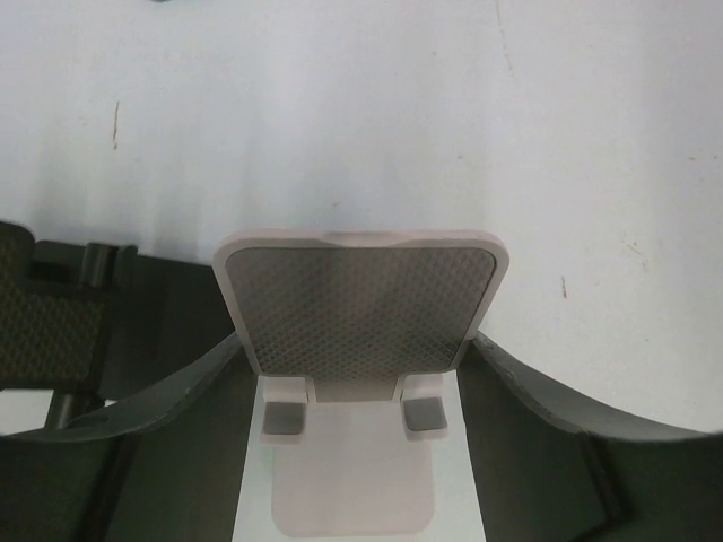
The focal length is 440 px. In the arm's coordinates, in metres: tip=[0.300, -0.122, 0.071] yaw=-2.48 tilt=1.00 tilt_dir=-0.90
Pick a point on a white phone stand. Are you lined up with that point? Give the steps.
White phone stand: pixel (359, 311)
Where the gripper would land if lowered vertically: (359, 326)
Error right in the picture ≈ 0.001 m
Error up in the picture ≈ 0.004 m
Picture right, in the arm's axes = (cos(yaw), sin(yaw)) = (cos(-2.48), sin(-2.48)) = (-0.789, -0.614)
Picture up, in the arm's axes = (-sin(yaw), cos(yaw)) = (0.614, -0.789)
Move = error right * picture right + error up * picture up = 0.001 * (-0.789, -0.614) + 0.004 * (0.614, -0.789) = (0.002, -0.004) m
New position = tip + move = (0.300, -0.122) + (0.002, -0.004) = (0.302, -0.126) m
Length of the move = sqrt(0.002^2 + (-0.004)^2) = 0.004 m
Lined up (within 0.02 m)? 0.004 < 0.02, so yes
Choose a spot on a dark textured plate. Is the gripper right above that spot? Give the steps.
Dark textured plate: pixel (45, 328)
Where the gripper would land if lowered vertically: (359, 326)
Error right in the picture ≈ -0.102 m
Error up in the picture ≈ 0.001 m
Picture right, in the arm's axes = (cos(yaw), sin(yaw)) = (cos(-2.48), sin(-2.48)) = (-0.789, -0.614)
Picture up, in the arm's axes = (-sin(yaw), cos(yaw)) = (0.614, -0.789)
Move = error right * picture right + error up * picture up = -0.102 * (-0.789, -0.614) + 0.001 * (0.614, -0.789) = (0.081, 0.062) m
New position = tip + move = (0.300, -0.122) + (0.081, 0.062) = (0.381, -0.060) m
Length of the move = sqrt(0.081^2 + 0.062^2) = 0.102 m
Lined up (within 0.02 m)? 0.102 >= 0.02, so no
